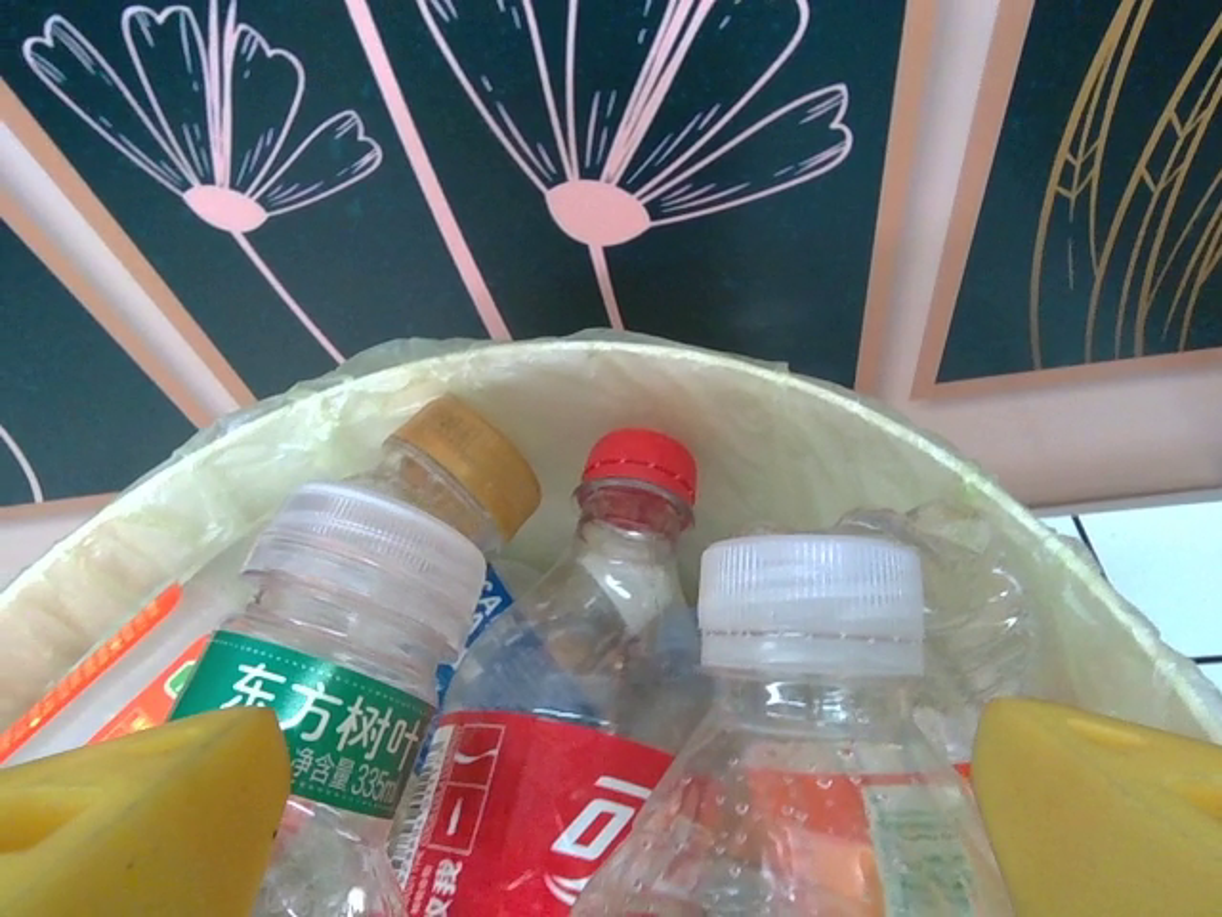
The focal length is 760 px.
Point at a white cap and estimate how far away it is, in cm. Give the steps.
Location: (350, 539)
Edge pixels: (275, 518), (478, 596)
Span in the image = √((478 − 275)² + (596 − 518)²) = 217 px
Actual span ≈ 4.8 cm
Distance = focal length × actual span ÷ span in the image = 760 × 4.8 ÷ 217 = 16.8 cm
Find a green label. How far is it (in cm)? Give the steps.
Location: (354, 730)
Edge pixels: (192, 679), (410, 767)
Span in the image = √((410 − 192)² + (767 − 679)²) = 235 px
Actual span ≈ 4.5 cm
Distance = focal length × actual span ÷ span in the image = 760 × 4.5 ÷ 235 = 14.6 cm
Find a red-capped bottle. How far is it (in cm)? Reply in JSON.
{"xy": [537, 778], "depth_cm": 13.4}
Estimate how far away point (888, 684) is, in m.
0.134
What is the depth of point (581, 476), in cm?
21.5
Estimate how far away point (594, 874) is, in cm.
12.7
